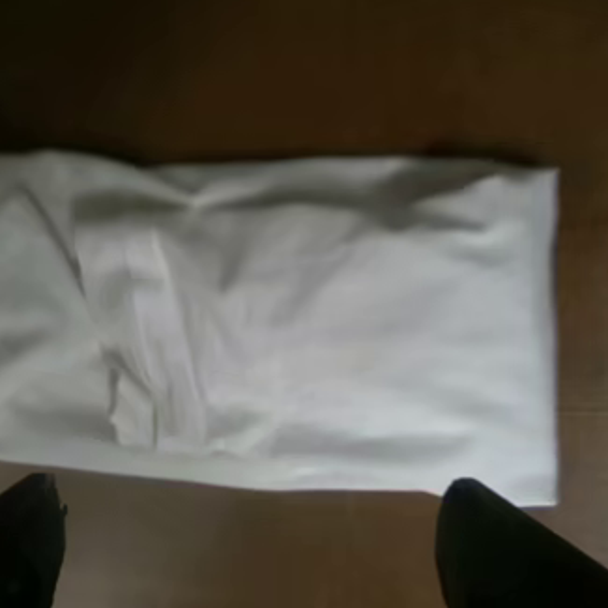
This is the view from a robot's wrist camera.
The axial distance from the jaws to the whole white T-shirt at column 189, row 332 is 8.6 inches.
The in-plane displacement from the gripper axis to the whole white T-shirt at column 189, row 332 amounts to 1.3 inches to the left and 3.6 inches down.
